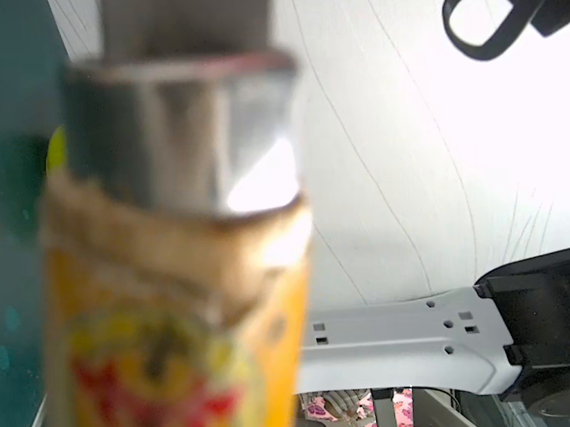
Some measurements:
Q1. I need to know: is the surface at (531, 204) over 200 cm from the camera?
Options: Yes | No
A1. No

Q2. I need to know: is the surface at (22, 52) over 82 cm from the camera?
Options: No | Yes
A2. No

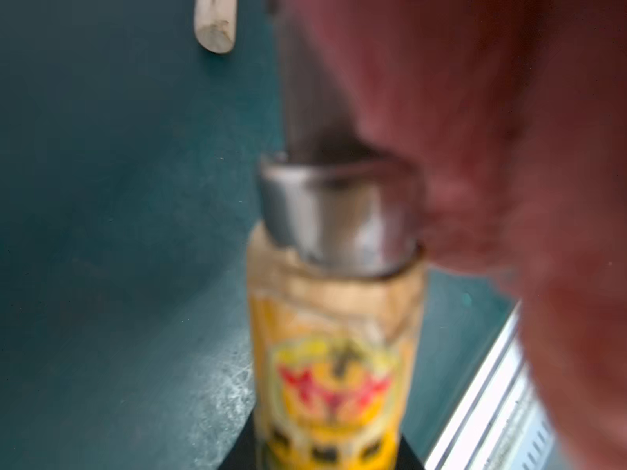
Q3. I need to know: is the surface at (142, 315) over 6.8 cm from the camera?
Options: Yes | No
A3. Yes

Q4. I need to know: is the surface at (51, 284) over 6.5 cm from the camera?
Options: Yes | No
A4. Yes

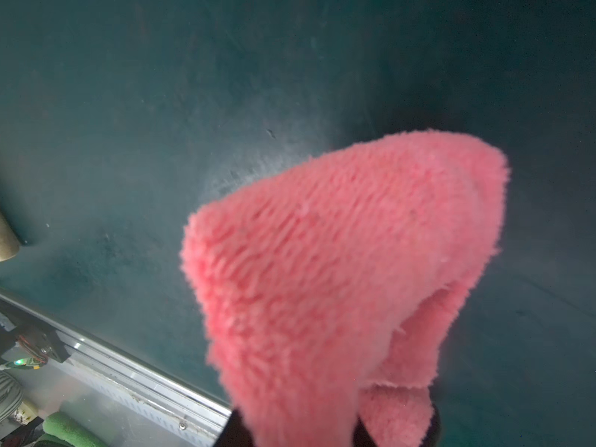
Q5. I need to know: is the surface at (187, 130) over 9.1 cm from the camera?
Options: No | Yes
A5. Yes

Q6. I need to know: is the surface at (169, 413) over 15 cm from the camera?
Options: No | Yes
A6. Yes

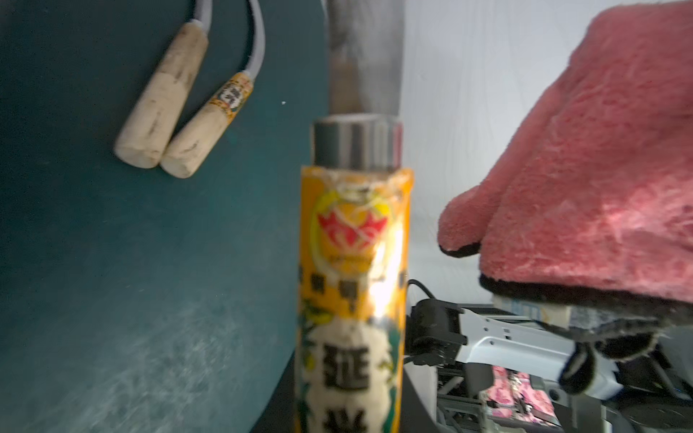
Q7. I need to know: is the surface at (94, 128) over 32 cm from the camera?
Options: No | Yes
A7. No

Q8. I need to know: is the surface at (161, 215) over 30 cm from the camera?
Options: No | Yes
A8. No

